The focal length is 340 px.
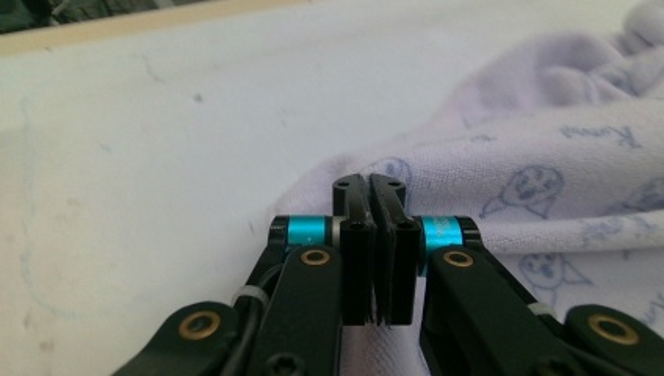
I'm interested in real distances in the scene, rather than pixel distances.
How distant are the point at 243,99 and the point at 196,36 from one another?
0.278 feet

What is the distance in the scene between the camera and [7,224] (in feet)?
0.498

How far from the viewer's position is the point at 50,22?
3.757 feet

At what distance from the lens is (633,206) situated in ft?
0.464

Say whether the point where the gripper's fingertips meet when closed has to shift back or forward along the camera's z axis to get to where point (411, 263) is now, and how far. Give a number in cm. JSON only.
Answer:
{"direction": "back", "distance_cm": 3.5}

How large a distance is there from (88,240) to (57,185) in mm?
41

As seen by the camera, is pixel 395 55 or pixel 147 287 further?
pixel 395 55

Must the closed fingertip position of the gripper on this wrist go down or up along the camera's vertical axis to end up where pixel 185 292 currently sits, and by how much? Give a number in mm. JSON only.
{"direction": "down", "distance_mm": 35}

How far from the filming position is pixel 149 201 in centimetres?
16.3

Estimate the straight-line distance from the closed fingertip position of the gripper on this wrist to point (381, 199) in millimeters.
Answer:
23

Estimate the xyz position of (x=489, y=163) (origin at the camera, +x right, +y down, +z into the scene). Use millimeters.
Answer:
(59, -9, 127)

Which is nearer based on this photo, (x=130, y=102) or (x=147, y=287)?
(x=147, y=287)

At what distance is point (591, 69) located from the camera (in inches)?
7.54

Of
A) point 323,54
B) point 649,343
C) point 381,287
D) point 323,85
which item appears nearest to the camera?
point 649,343

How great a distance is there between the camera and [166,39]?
0.249m

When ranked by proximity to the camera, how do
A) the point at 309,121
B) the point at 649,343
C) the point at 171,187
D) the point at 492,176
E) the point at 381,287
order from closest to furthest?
the point at 649,343
the point at 381,287
the point at 492,176
the point at 171,187
the point at 309,121

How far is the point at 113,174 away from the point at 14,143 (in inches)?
2.44

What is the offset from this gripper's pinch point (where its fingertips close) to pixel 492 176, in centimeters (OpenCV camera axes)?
(5.1, -1.2, 1.4)

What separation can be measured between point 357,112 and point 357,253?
14.5cm

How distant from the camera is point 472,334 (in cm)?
5.5

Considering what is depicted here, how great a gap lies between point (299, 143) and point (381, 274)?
12.2 cm

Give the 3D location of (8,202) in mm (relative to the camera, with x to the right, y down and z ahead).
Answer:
(-152, 7, 159)

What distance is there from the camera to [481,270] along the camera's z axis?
0.067 meters

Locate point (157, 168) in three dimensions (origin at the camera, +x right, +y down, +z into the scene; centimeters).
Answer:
(-9.1, -1.0, 17.6)

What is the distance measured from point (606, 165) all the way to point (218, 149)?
18.1 cm

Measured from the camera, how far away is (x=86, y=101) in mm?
204

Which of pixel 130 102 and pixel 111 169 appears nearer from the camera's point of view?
pixel 111 169
